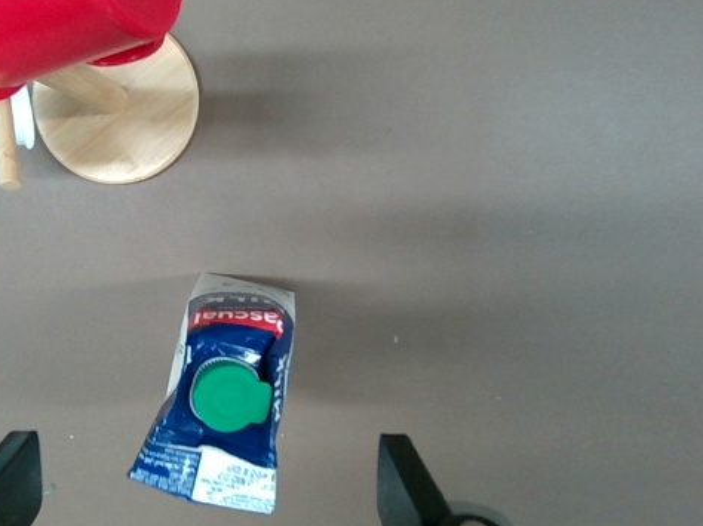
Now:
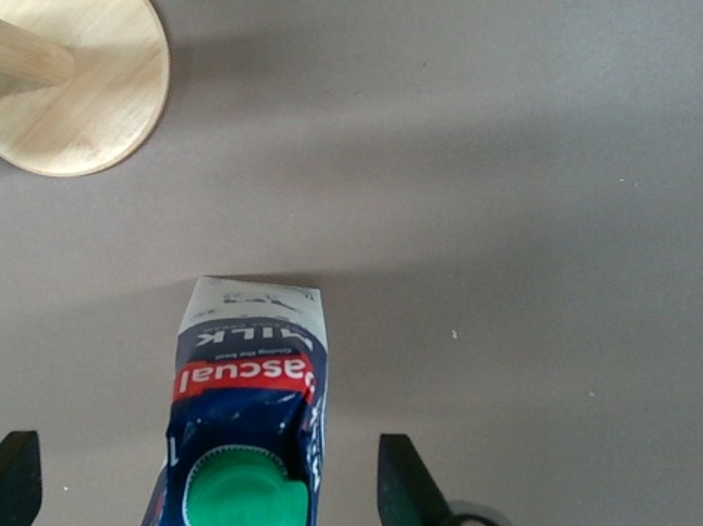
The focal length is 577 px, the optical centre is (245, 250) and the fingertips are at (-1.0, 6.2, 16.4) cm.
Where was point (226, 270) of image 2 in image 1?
[223, 270]
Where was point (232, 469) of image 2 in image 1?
[224, 369]
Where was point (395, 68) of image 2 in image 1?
[367, 130]
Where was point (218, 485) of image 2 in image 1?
[214, 379]
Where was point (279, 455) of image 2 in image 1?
[255, 369]
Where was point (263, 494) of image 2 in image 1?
[243, 388]
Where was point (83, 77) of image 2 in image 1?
[132, 110]
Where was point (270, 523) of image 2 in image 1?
[245, 407]
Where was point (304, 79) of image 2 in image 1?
[299, 131]
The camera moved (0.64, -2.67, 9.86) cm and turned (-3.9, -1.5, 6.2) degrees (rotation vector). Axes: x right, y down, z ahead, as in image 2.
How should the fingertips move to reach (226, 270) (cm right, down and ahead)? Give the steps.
Match in image 1: (223, 270)
Lens distortion: small
Without the rotation = (223, 270) rotated by (3.9, 1.5, -6.2) degrees = (238, 232)
Shift in y = 232 − 270 = -38 px
Pixels from centre = 232 − 250 = -18 px
Depth = (focal length × move down − pixels from centre × move ahead) ÷ shift = (577 × (-2.67) − (-18) × 9.86) ÷ (-38) = (-1540.59 − (-177.48)) ÷ (-38) = -1363.11 ÷ (-38) = 35.9 cm
Right of the camera = (x − centre x) × depth ÷ focal length = (226 − 245) × 35.9 ÷ 577 = -1.2 cm
Down from the camera = (y − centre y) × depth ÷ focal length = (270 − 250) × 35.9 ÷ 577 = 1.2 cm
Offset = (right, down, depth) − fingertips = (-1.2, 1.2, 35.9) − (-1.0, 6.2, 16.4) = (-0.2, -5.0, 19.5) cm
Between the fingers? no
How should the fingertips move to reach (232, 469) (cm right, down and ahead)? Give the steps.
Match in image 1: (224, 369)
Lens distortion: small
Without the rotation = (224, 369) rotated by (3.9, 1.5, -6.2) degrees = (250, 329)
Shift in y = 329 − 469 = -140 px
Pixels from centre = 329 − 250 = 79 px
Depth = (focal length × move down − pixels from centre × move ahead) ÷ shift = (577 × (-2.67) − 79 × 9.86) ÷ (-140) = (-1540.59 − 778.94) ÷ (-140) = -2319.53 ÷ (-140) = 16.6 cm
Right of the camera = (x − centre x) × depth ÷ focal length = (232 − 245) × 16.6 ÷ 577 = -0.4 cm
Down from the camera = (y − centre y) × depth ÷ focal length = (469 − 250) × 16.6 ÷ 577 = 6.3 cm
Offset = (right, down, depth) − fingertips = (-0.4, 6.3, 16.6) − (-1.0, 6.2, 16.4) = (0.6, 0.1, 0.2) cm
Between the fingers? yes
